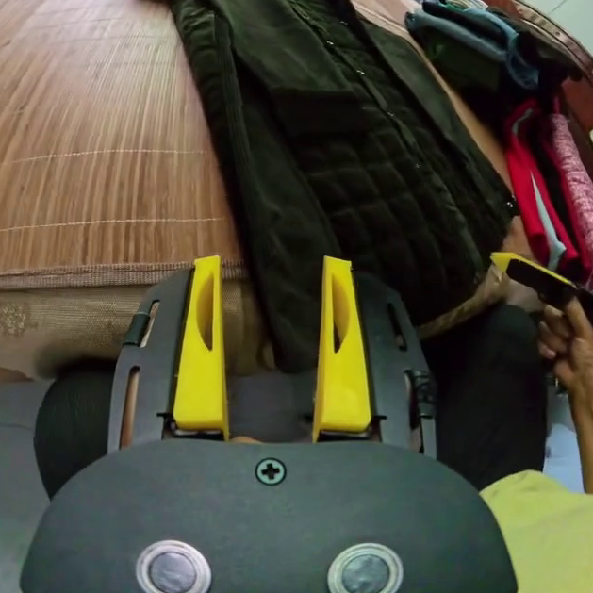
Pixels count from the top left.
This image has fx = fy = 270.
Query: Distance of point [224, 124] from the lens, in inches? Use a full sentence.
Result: Looking through the camera, point [224, 124] is about 7.6 inches away.
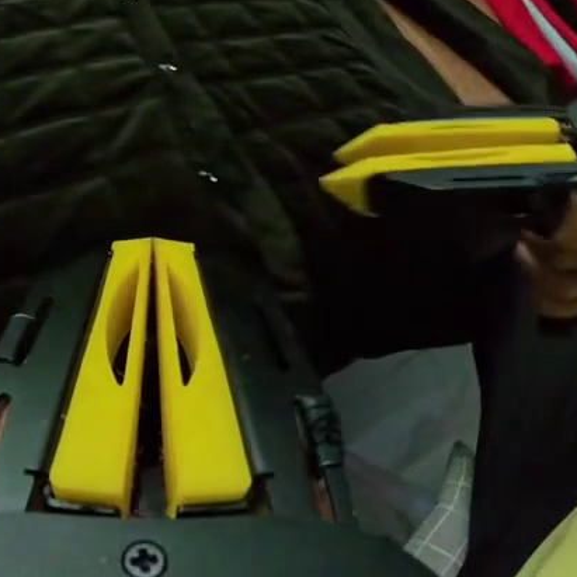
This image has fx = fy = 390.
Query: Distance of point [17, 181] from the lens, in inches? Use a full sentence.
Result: Looking through the camera, point [17, 181] is about 6.8 inches away.
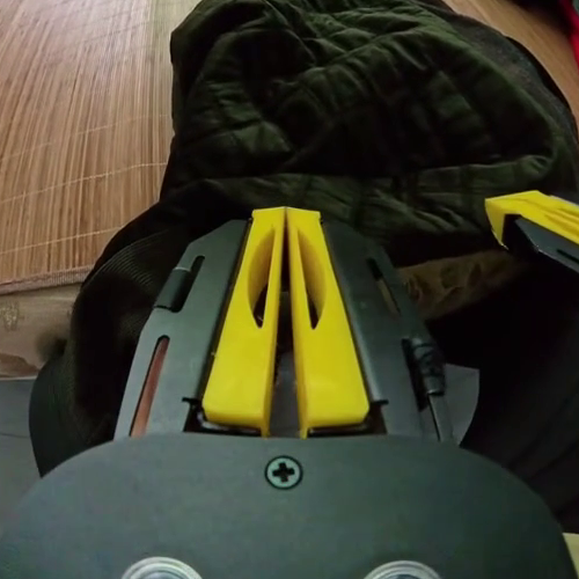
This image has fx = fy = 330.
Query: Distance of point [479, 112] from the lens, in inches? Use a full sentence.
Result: Looking through the camera, point [479, 112] is about 9.1 inches away.
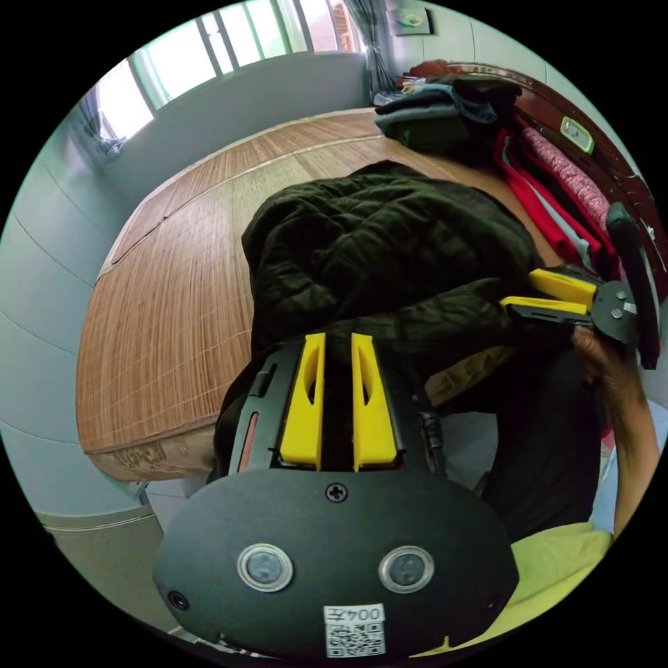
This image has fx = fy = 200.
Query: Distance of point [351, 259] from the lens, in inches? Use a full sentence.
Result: Looking through the camera, point [351, 259] is about 8.3 inches away.
